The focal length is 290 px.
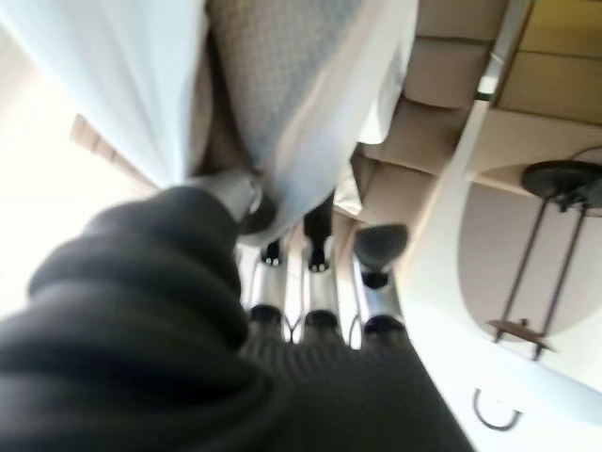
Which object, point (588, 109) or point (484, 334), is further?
point (484, 334)

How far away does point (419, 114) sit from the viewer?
2.805ft

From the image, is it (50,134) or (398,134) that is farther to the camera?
(50,134)

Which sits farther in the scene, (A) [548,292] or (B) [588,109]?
(A) [548,292]

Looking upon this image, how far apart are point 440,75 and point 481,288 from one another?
1.885ft

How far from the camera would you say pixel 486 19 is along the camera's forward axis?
1.972 feet

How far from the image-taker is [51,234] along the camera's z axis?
180.0cm

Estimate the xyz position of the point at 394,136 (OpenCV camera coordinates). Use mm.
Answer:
(339, -209, 875)

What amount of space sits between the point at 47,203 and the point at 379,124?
2.099 meters

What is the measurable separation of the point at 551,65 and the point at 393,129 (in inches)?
14.14

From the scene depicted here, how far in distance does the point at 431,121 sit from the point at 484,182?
8.92 inches

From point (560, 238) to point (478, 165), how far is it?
10.47 inches

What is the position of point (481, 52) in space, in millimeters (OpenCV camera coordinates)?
(445, -341, 665)

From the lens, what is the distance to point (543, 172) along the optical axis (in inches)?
26.82

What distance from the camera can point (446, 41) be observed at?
0.668 meters

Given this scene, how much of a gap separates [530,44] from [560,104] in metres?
0.142

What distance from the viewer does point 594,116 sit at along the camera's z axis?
52.2cm

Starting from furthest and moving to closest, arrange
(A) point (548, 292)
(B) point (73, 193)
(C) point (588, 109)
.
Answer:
(B) point (73, 193), (A) point (548, 292), (C) point (588, 109)

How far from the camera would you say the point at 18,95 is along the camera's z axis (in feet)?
7.722

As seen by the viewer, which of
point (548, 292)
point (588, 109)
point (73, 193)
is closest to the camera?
point (588, 109)

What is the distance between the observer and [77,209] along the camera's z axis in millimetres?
1804

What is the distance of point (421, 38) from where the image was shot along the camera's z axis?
67.9cm

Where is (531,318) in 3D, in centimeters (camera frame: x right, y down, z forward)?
(63.8, 28.5, 75.7)
